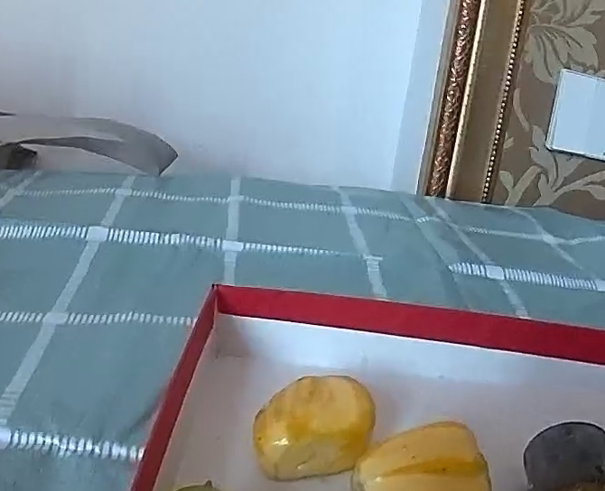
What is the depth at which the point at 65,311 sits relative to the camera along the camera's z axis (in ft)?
1.101

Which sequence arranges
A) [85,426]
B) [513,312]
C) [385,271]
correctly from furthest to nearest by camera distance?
1. [385,271]
2. [513,312]
3. [85,426]

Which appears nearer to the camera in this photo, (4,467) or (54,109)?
(4,467)

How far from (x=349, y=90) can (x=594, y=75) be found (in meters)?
0.270

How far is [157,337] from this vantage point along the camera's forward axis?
12.63 inches

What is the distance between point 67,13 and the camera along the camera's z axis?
68.2 cm

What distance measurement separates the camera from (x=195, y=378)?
262 millimetres

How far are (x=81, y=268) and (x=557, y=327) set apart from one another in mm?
266

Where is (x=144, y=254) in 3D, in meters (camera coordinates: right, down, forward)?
(-0.098, 0.004, 0.416)

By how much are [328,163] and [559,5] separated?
31.2 cm

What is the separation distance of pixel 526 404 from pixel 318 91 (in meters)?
0.518

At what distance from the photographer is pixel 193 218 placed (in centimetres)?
48.3

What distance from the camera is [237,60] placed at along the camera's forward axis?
72.0 cm

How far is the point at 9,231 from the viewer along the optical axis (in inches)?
16.74

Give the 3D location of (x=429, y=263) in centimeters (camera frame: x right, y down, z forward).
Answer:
(8.6, 1.1, 45.7)

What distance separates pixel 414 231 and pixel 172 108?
0.341 meters

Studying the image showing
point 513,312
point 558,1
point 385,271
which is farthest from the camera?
point 558,1

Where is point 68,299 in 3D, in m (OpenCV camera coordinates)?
(-0.127, 0.026, 0.350)

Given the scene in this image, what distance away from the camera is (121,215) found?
18.61 inches

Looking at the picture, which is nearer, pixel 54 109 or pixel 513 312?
pixel 513 312

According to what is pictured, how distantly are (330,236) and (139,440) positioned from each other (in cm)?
26.6

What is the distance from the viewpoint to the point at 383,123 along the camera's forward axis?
0.757m

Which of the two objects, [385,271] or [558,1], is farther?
[558,1]
